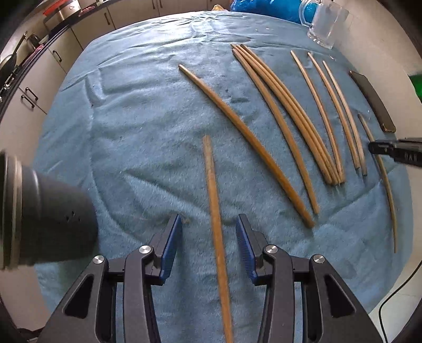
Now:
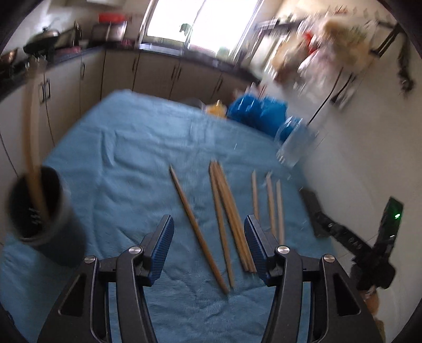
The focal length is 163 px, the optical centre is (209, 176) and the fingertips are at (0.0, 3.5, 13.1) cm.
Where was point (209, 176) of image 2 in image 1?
[237, 61]
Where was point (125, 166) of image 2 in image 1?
[119, 91]
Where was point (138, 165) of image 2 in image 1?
[135, 82]
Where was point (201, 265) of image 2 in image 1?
[268, 188]
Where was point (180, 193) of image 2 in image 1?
[204, 89]
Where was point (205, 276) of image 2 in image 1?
[278, 205]
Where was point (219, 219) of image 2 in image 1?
[273, 109]
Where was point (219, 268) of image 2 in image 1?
[294, 186]
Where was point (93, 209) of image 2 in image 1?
[91, 164]
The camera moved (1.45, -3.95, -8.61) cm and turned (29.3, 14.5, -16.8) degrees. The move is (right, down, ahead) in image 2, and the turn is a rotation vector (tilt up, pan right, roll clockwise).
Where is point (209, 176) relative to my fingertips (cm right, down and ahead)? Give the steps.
In image 1: (237, 61)
Lens distortion: too large to triangulate
Depth by eye ≈ 32.4 cm
Right of the camera = (x − centre x) × depth ÷ focal length = (209 − 209) × 32.4 ÷ 163 = 0.0 cm
Down from the camera = (y − centre y) × depth ÷ focal length = (176 − 176) × 32.4 ÷ 163 = 0.0 cm
Offset = (right, down, depth) − fingertips = (0.0, 0.0, 32.4) − (0.0, 3.5, 13.1) = (0.0, -3.5, 19.3) cm
Between the fingers? no
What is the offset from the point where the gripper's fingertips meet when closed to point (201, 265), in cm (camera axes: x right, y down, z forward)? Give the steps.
In image 1: (268, 188)
Lens distortion: too large to triangulate
Depth by eye ≈ 20.1 cm
Right of the camera ≈ -1.1 cm
Down from the camera ≈ 12.3 cm
Offset = (right, down, depth) − fingertips = (-1.1, 12.3, 20.1) − (0.0, 3.5, 13.1) = (-1.1, 8.8, 7.0) cm
Between the fingers? no
